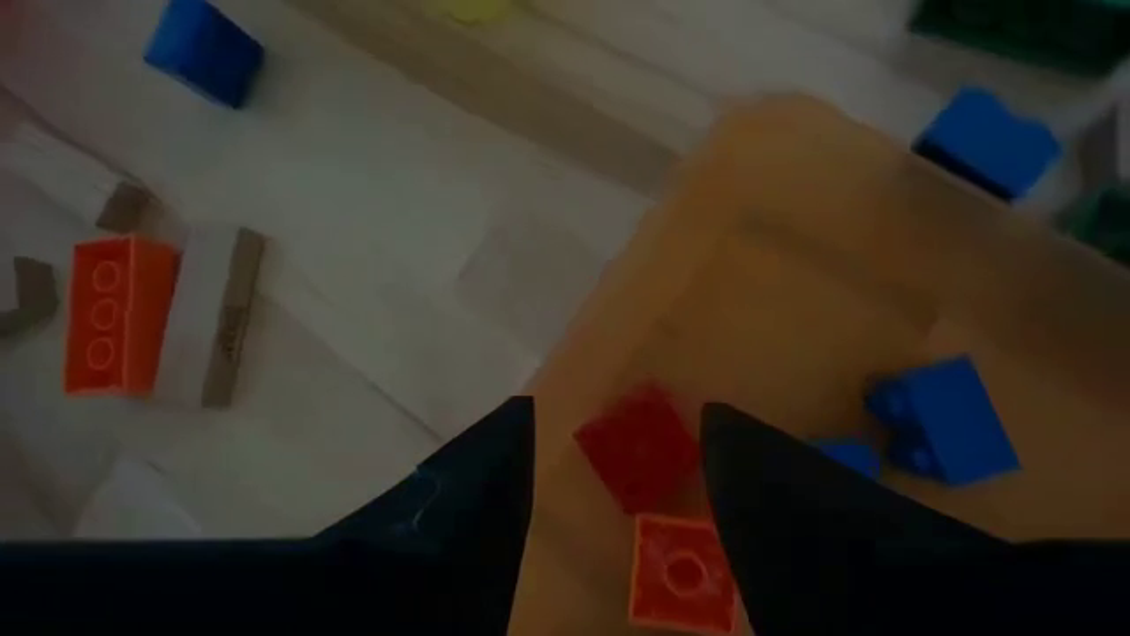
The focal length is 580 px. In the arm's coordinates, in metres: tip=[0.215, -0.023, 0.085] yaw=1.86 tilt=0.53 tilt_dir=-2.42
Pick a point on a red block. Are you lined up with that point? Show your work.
Red block: pixel (638, 440)
Where the gripper would land: (662, 405)
Error right in the image ≈ -0.008 m
Error up in the image ≈ -0.011 m
Image right, in the arm's axes = (cos(yaw), sin(yaw)) = (cos(1.86), sin(1.86)) = (-0.285, 0.958)
Image up, in the arm's axes = (-sin(yaw), cos(yaw)) = (-0.958, -0.285)
Move = error right · image right + error up · image up = -0.008 · (-0.285, 0.958) + (-0.011) · (-0.958, -0.285) = (0.013, -0.005) m
Target = tip + move = (0.215, -0.023) + (0.013, -0.005) = (0.228, -0.028) m
Length of the move = √(0.013² + (-0.005)²) = 0.014 m
Lined up (within 0.02 m)? 0.014 < 0.02, so yes
